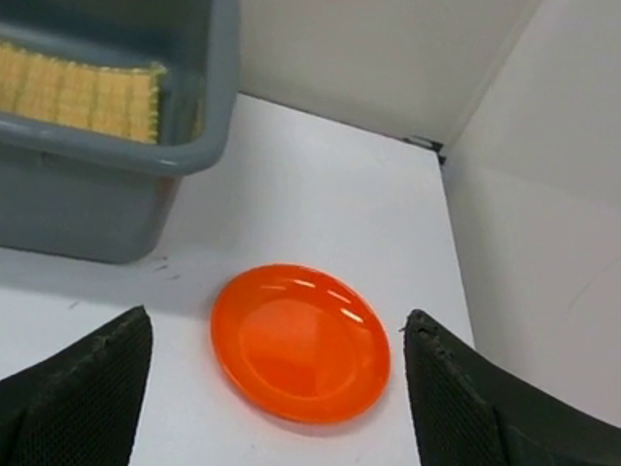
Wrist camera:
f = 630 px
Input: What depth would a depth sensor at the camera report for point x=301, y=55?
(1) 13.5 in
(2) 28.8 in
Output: (2)
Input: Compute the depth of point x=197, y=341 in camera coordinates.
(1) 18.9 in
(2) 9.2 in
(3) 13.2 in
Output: (1)
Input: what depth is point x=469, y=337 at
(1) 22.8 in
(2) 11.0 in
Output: (1)
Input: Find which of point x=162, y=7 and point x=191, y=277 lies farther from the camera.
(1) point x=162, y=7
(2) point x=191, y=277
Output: (1)
